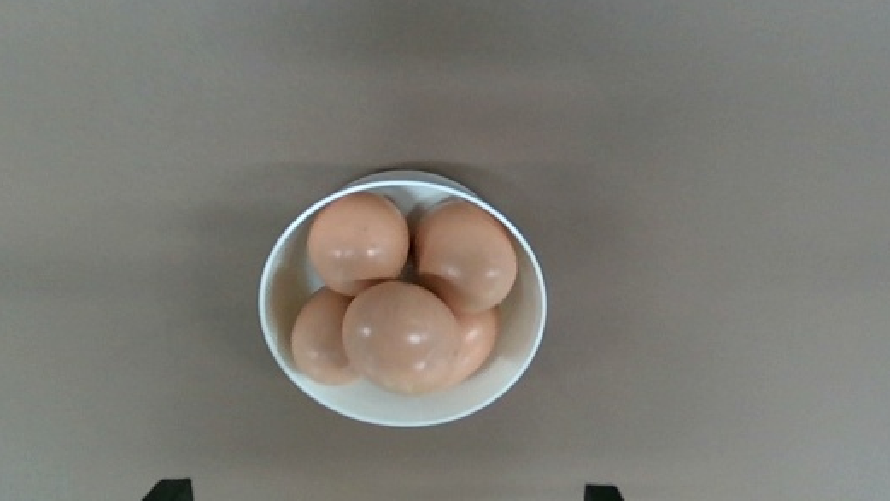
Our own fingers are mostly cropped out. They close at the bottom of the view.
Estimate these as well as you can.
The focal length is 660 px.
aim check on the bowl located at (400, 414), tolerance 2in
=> yes
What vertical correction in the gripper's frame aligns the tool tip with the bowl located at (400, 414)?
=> down by 2.7cm
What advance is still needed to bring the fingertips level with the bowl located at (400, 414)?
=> 13.4cm
